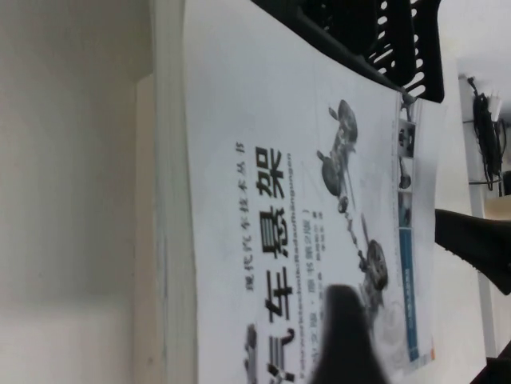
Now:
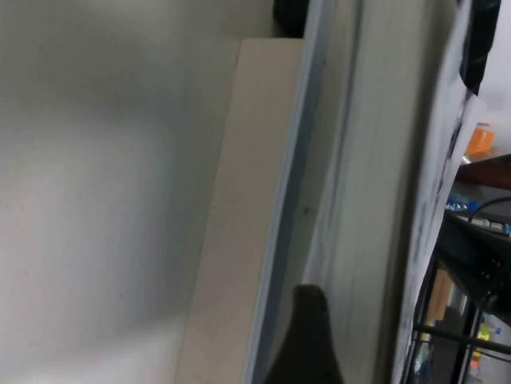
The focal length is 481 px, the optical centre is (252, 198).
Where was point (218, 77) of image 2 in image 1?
[119, 109]
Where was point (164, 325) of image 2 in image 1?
[99, 306]
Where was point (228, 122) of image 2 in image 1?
[138, 142]
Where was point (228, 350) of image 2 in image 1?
[156, 321]
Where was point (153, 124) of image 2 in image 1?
[50, 144]
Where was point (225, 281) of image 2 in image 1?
[149, 265]
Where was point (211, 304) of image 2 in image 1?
[143, 287]
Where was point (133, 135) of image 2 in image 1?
[29, 151]
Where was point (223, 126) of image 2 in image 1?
[135, 146]
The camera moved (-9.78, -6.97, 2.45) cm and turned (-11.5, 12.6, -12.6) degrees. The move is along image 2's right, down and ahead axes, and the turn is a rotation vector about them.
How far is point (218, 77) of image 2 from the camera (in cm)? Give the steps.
In image 1: (119, 109)
Lens distortion: small
Corrected for the turn = (119, 109) rotated by (11.5, -12.6, 12.6) degrees = (21, -54)
Disparity in x = 21 − 218 = -197 px
Pixels from centre = 21 − 252 = -231 px
Depth = (focal length × move right − pixels from centre × move ahead) / disparity = (481 × (-9.78) − (-231) × 2.45) / (-197) = (-4704.18 − (-565.95)) / (-197) = -4138.23 / (-197) = 21.0 cm
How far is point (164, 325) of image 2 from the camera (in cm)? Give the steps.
In image 1: (99, 306)
Lens distortion: small
Corrected for the turn = (99, 306) rotated by (11.5, -12.6, 12.6) degrees = (-35, 163)
Disparity in x = -35 − 164 = -199 px
Pixels from centre = -35 − 252 = -287 px
Depth = (focal length × move right − pixels from centre × move ahead) / disparity = (481 × (-9.78) − (-287) × 2.45) / (-199) = (-4704.18 − (-703.15)) / (-199) = -4001.03 / (-199) = 20.1 cm
